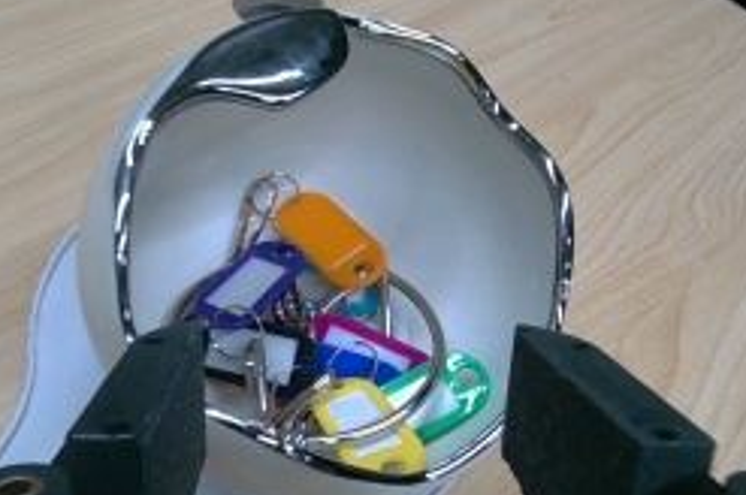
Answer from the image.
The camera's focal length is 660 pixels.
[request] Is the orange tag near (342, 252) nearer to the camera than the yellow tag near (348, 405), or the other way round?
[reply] the yellow tag
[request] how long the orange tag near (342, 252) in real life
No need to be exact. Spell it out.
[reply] forty-one millimetres
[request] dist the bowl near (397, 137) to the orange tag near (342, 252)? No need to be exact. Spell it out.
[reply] forty-two millimetres
